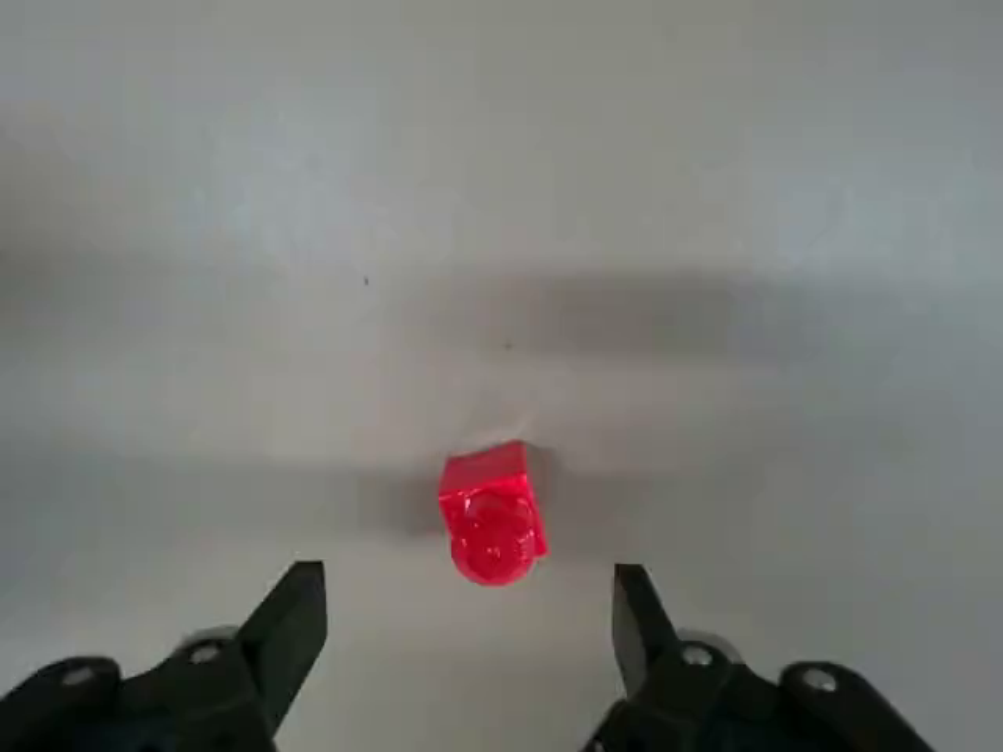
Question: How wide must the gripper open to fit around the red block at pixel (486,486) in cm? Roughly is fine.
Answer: The width of the red block at pixel (486,486) is 3 cm.

